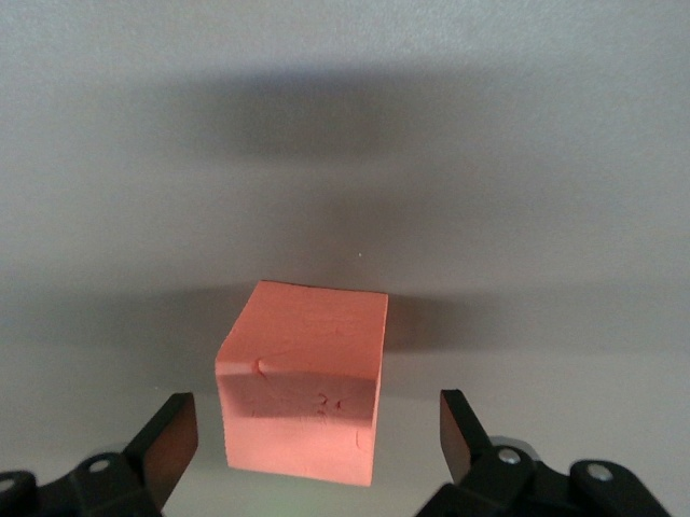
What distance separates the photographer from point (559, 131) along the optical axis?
0.488 ft

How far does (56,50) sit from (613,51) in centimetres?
19.8

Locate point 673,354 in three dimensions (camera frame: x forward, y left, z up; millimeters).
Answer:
(184, -145, -42)

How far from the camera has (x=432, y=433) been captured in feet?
0.73

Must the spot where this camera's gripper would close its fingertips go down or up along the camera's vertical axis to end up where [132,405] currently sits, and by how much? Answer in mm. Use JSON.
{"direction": "down", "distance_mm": 25}

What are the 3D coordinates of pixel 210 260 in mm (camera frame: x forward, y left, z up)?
(190, 62, 0)

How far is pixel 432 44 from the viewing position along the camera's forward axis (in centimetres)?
14.1

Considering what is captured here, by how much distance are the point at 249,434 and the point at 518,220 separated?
13.7 cm

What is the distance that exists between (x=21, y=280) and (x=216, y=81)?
149 mm

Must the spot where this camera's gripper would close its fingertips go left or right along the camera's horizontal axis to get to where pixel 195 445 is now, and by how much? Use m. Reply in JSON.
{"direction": "left", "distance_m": 0.044}

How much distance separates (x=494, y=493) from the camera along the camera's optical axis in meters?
0.10

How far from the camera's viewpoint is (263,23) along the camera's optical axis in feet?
0.47

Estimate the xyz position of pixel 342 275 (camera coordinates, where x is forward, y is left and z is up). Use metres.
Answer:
(0.187, 0.002, -0.007)

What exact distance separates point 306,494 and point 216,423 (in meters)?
0.07

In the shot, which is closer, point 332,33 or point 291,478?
point 332,33

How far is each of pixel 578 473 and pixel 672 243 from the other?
0.11 metres

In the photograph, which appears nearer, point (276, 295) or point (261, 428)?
point (261, 428)

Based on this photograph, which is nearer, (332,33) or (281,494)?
(332,33)

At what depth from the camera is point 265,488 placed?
26.1 cm

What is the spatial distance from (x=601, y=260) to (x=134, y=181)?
197 mm

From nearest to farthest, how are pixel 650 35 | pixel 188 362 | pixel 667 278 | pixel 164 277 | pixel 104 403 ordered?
1. pixel 650 35
2. pixel 667 278
3. pixel 164 277
4. pixel 188 362
5. pixel 104 403

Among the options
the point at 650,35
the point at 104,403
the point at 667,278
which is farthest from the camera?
the point at 104,403

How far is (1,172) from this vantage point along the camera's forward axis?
18.2 cm

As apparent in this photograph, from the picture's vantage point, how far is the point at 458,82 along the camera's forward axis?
14.5 centimetres

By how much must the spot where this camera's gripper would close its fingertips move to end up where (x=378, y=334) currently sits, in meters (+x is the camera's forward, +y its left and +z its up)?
(0.000, -0.023, 0.031)

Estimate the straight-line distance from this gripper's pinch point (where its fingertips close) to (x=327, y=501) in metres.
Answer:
0.13

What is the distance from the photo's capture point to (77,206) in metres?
0.18
